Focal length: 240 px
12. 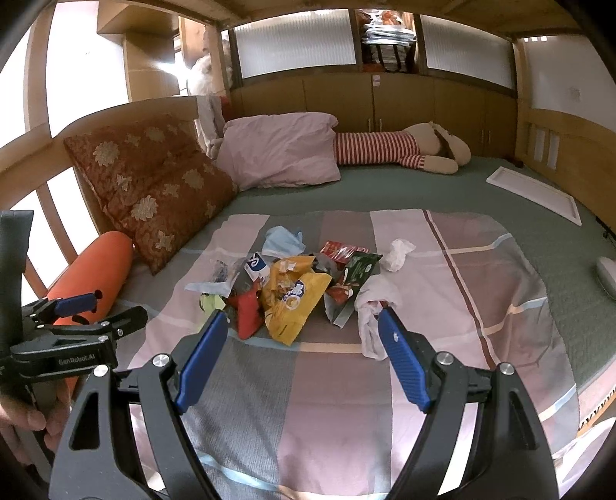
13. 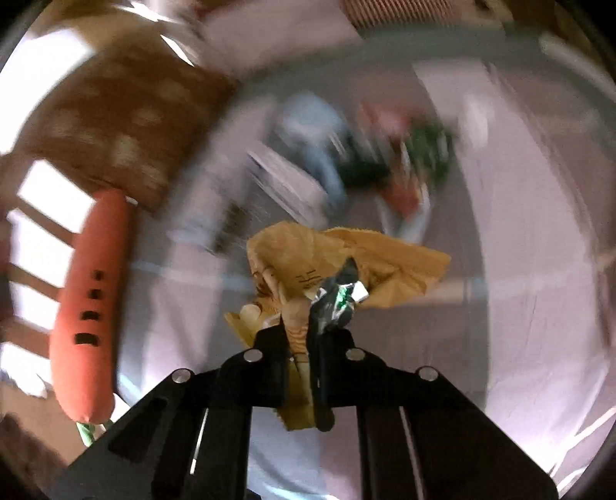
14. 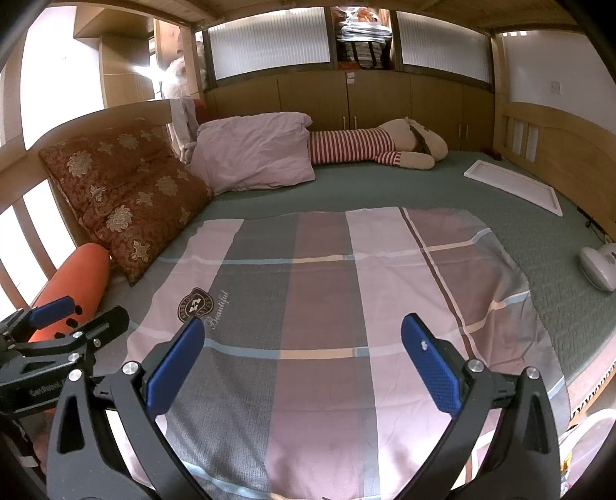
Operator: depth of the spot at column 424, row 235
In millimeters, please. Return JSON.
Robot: {"estimate_mm": 489}
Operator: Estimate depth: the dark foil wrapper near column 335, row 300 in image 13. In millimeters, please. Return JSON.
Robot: {"estimate_mm": 101}
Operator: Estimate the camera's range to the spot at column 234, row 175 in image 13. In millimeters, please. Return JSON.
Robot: {"estimate_mm": 344}
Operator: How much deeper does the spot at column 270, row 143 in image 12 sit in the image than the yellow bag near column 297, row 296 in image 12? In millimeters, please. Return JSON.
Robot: {"estimate_mm": 587}
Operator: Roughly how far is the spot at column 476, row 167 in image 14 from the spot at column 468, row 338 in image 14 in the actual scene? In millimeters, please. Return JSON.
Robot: {"estimate_mm": 996}
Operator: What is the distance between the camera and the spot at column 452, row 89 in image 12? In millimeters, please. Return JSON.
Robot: {"estimate_mm": 950}
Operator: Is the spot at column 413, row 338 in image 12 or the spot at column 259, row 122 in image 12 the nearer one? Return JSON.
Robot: {"estimate": "spot at column 413, row 338 in image 12"}
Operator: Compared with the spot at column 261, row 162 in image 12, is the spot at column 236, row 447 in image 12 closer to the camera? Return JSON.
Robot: {"estimate": true}
